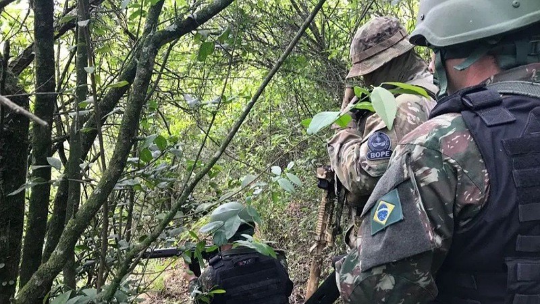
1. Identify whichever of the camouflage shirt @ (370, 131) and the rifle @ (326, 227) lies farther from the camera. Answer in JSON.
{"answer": "rifle"}
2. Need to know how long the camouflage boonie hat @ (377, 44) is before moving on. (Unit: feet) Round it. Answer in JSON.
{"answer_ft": 1}
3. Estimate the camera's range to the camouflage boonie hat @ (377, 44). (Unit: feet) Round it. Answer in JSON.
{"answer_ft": 8}
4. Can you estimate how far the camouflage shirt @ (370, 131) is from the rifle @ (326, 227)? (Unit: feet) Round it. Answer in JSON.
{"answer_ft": 2}
